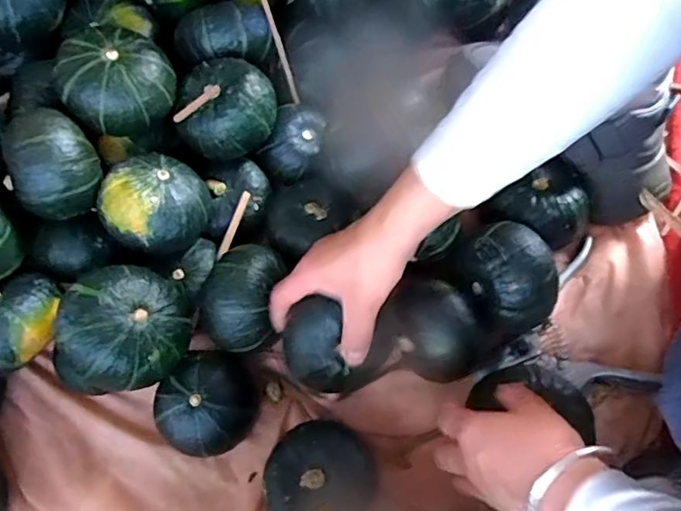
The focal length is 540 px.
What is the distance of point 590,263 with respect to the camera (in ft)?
1.735

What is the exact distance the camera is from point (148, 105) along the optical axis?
18.60 inches

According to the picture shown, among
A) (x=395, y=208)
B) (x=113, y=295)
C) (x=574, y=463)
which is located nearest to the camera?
(x=574, y=463)

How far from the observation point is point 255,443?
47.8 cm

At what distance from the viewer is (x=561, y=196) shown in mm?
496

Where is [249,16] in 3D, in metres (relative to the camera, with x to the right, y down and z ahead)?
(-0.089, -0.233, 0.533)

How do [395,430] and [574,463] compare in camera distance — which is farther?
[395,430]

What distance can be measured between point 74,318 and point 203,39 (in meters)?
0.287

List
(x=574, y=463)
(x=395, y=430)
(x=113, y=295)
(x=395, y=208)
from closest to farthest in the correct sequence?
(x=574, y=463) → (x=395, y=208) → (x=113, y=295) → (x=395, y=430)

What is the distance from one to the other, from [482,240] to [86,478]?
40.2 centimetres

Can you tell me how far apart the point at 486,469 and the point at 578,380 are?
0.574ft

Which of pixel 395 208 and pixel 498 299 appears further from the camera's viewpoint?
pixel 498 299

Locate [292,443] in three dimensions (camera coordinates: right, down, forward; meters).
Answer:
(-0.040, 0.157, 0.450)

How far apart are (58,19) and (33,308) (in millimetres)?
277

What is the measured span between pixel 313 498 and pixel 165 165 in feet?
0.992

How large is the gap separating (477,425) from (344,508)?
139 mm

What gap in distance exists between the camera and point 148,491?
0.469 metres

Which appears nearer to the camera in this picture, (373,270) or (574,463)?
(574,463)

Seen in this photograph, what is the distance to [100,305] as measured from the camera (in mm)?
415

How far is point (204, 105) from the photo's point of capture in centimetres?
49.7

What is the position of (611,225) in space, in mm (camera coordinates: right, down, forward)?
(271, -30, 536)

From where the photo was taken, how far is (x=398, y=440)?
1.579 ft

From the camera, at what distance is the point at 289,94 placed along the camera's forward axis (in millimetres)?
583
